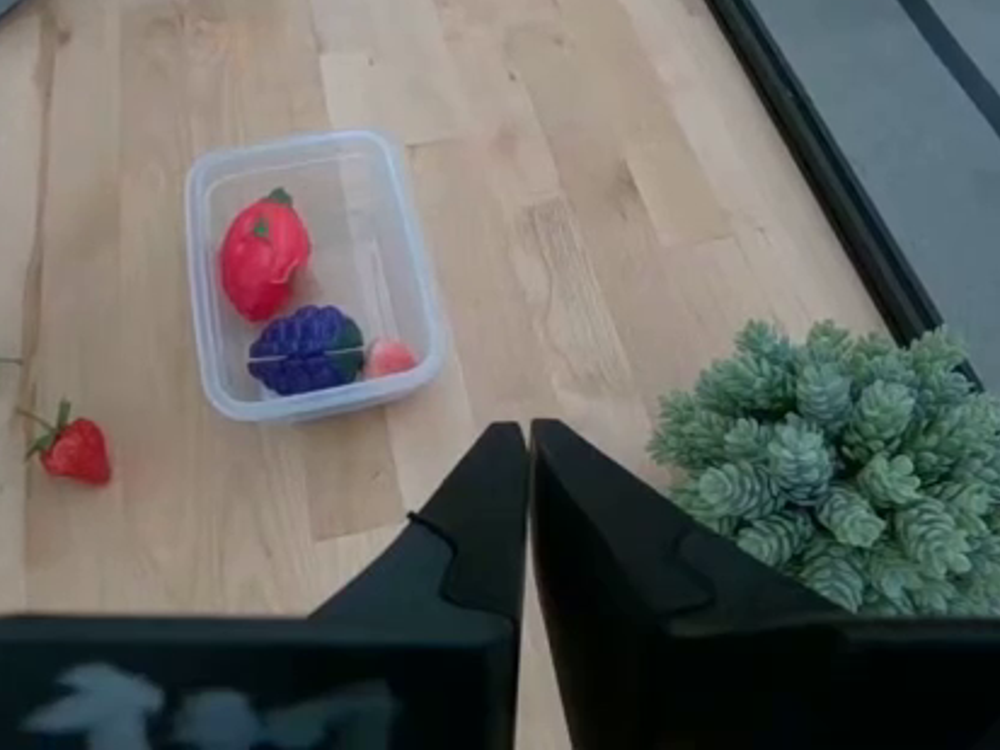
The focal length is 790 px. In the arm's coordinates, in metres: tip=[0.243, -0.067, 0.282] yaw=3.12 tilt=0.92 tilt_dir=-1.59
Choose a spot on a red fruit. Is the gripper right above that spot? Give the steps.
Red fruit: at (262, 252)
Spot straight below the gripper: (467, 698)
Offset right in the picture ≈ -0.111 m
Offset up in the picture ≈ 0.213 m
Picture right, in the arm's axes = (cos(yaw), sin(yaw)) = (cos(3.12), sin(3.12)) = (-1.000, 0.022)
Picture up, in the arm's axes = (-sin(yaw), cos(yaw)) = (-0.022, -1.000)
Move = offset right × picture right + offset up × picture up = -0.111 × (-1.000, 0.022) + 0.213 × (-0.022, -1.000) = (0.106, -0.215) m
New position = tip + move = (0.243, -0.067) + (0.106, -0.215) = (0.349, -0.282) m
Length of the move = √(0.106² + (-0.215)²) = 0.240 m
Lined up (within 0.02 m)? 0.240 ≥ 0.02, so no
